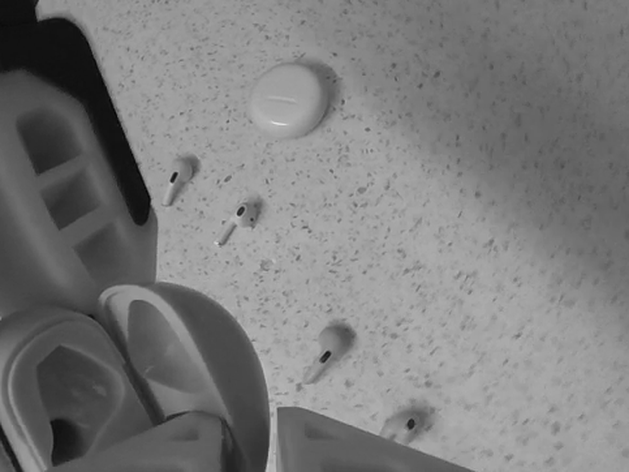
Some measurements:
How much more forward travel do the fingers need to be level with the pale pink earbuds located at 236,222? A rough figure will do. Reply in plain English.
The forward distance from the fingertips along the gripper's axis to the pale pink earbuds located at 236,222 is 22 cm.
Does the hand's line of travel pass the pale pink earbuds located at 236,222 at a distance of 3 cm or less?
No.
